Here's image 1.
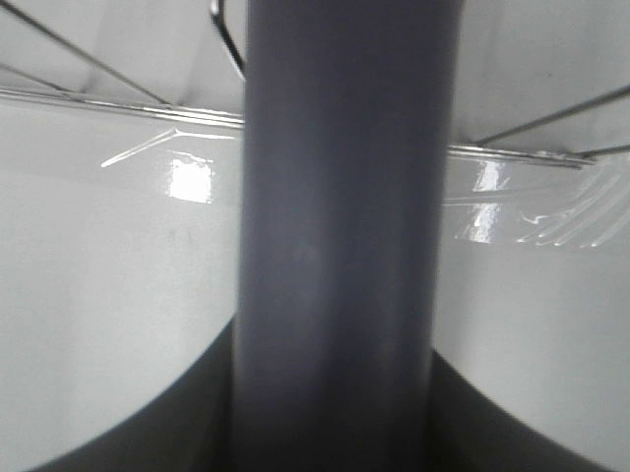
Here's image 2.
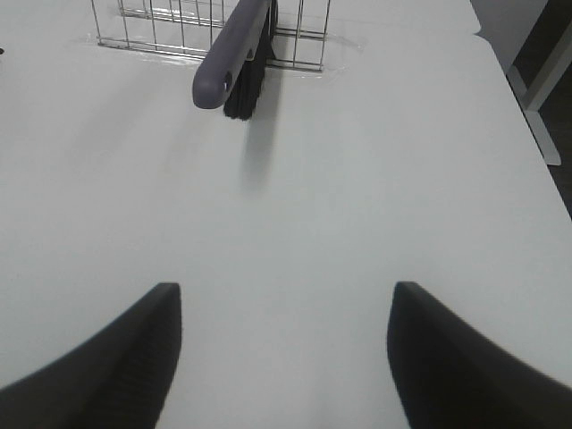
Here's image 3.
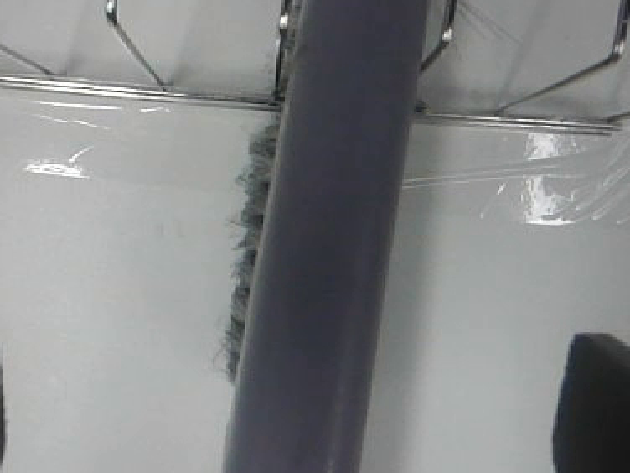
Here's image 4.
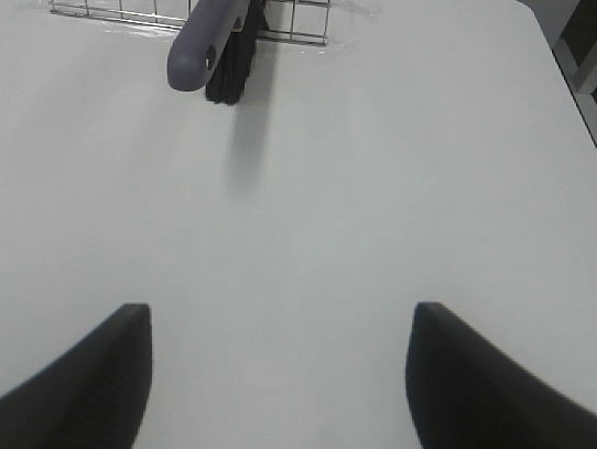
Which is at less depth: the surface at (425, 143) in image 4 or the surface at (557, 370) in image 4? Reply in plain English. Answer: Of the surface at (425, 143) in image 4 and the surface at (557, 370) in image 4, nearest the camera position is the surface at (557, 370) in image 4.
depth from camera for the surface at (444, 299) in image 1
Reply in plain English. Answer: Relative to the camera, the surface at (444, 299) in image 1 sits at a depth of 18.9 cm.
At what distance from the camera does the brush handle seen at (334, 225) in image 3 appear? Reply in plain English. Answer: The photo places the brush handle seen at (334, 225) in image 3 at a depth of 18.8 cm.
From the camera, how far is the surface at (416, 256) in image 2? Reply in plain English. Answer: By my estimate, the surface at (416, 256) in image 2 is 42.2 cm from the camera.
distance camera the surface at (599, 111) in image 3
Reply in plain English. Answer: From where the picture was taken, the surface at (599, 111) in image 3 is about 28.8 cm away.
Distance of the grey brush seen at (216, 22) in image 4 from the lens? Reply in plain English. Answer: Along the camera's viewing axis, the grey brush seen at (216, 22) in image 4 is 39.2 cm out.
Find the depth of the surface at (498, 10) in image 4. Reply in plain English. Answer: Along the camera's viewing axis, the surface at (498, 10) in image 4 is 67.2 cm out.
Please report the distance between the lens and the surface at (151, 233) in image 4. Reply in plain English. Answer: Measured from the camera, the surface at (151, 233) in image 4 is 42.1 cm away.
